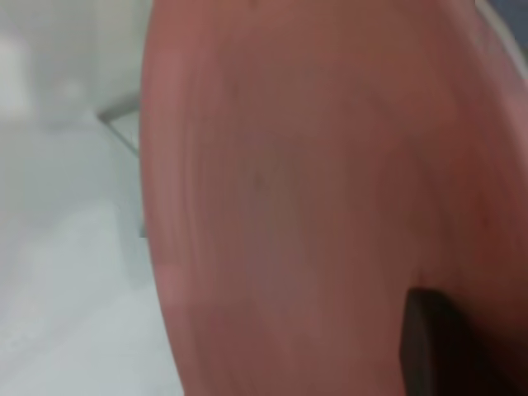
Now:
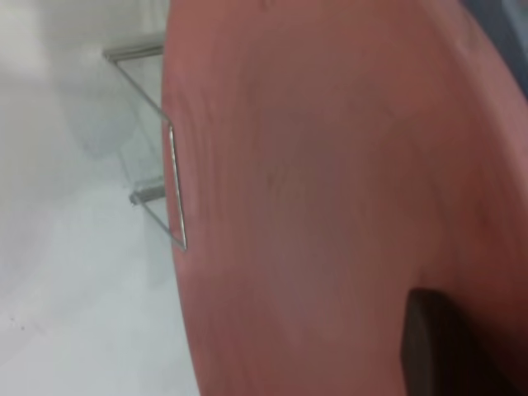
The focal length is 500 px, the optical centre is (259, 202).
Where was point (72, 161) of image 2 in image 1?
[52, 184]
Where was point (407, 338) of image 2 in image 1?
on the gripper
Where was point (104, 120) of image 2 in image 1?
[80, 145]
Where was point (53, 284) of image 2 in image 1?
[40, 299]
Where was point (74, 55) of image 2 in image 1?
[50, 88]
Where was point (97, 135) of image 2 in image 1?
[75, 159]
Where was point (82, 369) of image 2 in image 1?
[71, 380]
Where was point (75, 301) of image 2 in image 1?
[62, 315]
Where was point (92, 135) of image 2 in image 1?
[70, 159]
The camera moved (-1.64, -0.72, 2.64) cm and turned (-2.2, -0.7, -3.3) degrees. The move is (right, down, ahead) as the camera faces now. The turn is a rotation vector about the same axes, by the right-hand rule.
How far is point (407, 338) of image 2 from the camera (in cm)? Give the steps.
Match in image 1: it moves with the camera, so can't triangulate
Estimated depth ≈ 12.3 cm
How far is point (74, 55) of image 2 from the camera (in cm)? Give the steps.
Match in image 1: (50, 88)
Lens distortion: small
Corrected for the turn = (50, 88) rotated by (2.2, 0.7, 3.3) degrees = (63, 56)
Shift in x = 63 - 74 = -11 px
Pixels from centre = 63 - 259 = -196 px
Depth = (focal length · move right - pixels from centre · move ahead) / shift = (500 · (-1.64) - (-196) · 2.64) / (-11) = (-820 - (-517.44)) / (-11) = -302.56 / (-11) = 27.5 cm
